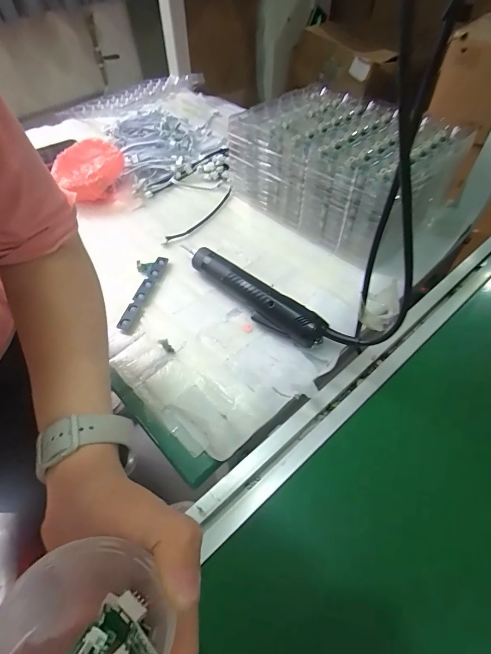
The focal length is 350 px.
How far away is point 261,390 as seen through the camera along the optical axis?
14.37 inches

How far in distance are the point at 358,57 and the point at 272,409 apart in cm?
227.4

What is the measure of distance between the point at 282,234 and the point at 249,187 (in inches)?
3.98

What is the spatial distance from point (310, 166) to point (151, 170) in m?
0.308

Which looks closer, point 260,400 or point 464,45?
point 260,400

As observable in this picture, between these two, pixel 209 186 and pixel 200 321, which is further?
pixel 209 186

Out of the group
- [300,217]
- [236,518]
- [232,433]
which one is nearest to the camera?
[236,518]

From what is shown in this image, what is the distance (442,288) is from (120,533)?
1.551ft

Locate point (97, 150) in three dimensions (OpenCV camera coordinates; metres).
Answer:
(-0.251, -0.300, 0.591)

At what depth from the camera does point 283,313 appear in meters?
0.395

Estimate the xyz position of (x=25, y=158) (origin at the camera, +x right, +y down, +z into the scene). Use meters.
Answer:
(-0.145, -0.111, 0.229)

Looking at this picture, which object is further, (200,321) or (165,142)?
(165,142)

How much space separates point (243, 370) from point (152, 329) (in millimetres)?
124

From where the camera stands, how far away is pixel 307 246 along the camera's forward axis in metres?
0.513

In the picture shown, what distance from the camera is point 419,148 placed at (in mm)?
459

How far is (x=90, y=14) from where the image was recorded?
1661mm

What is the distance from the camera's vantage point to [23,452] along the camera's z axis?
45.7 centimetres

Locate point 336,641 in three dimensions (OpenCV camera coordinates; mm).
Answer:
(92, 317, 351)

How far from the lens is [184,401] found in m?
0.362

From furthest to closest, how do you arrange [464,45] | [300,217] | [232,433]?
1. [464,45]
2. [300,217]
3. [232,433]

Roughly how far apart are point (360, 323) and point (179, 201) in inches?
14.70

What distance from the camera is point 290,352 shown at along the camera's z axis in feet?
1.288

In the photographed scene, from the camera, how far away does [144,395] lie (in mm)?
376
